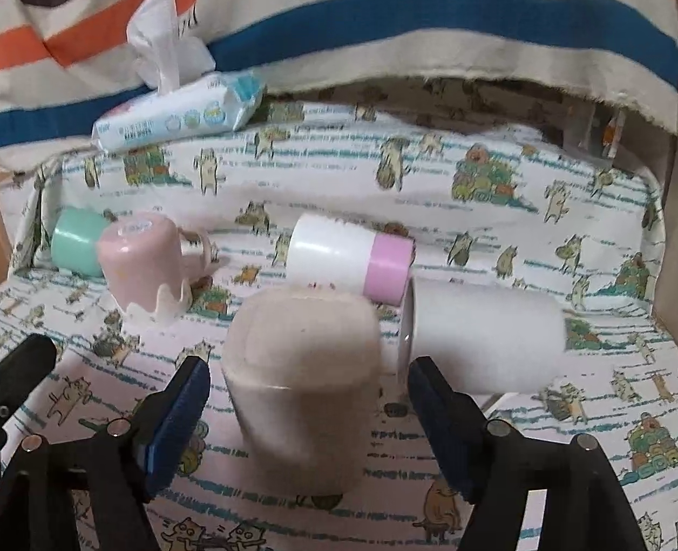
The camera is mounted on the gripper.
<question>What's the length of the vector from the spot at pixel (x=470, y=215) to the spot at pixel (x=529, y=78) in inches?</question>
<answer>~7.3 in.</answer>
<question>Not the pixel distance, the real one: how far is the spot at pixel (x=510, y=85) from the spot at pixel (x=375, y=203) in inches?</question>
<answer>~12.8 in.</answer>
<question>Checking: how far is the spot at pixel (x=510, y=85) from my camera right now in inches?</question>
<answer>~15.8 in.</answer>
<question>Could you estimate how far the spot at pixel (x=148, y=162) is from the camera in inches?</question>
<answer>~13.5 in.</answer>
<question>Which has the lower depth value, the spot at pixel (x=61, y=417) or the spot at pixel (x=470, y=215)?</question>
<answer>The spot at pixel (x=61, y=417).</answer>
<question>Tell me the distance between the camera and the spot at pixel (x=529, y=78). Measure in inches.</question>
<answer>~11.2 in.</answer>
